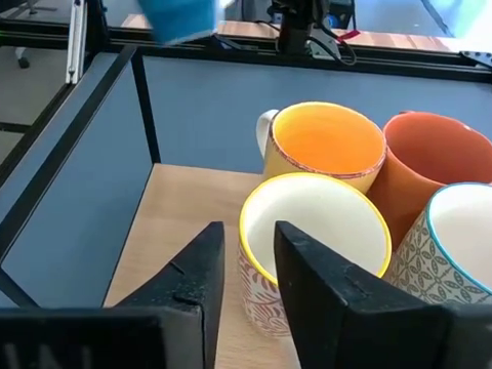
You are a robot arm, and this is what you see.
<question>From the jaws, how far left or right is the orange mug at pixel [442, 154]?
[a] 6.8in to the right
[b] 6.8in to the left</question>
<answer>a</answer>
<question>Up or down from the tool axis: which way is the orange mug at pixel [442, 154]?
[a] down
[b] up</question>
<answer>a</answer>
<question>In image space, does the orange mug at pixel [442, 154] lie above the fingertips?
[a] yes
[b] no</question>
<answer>a</answer>
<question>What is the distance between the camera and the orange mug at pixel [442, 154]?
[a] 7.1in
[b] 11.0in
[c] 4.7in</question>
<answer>b</answer>
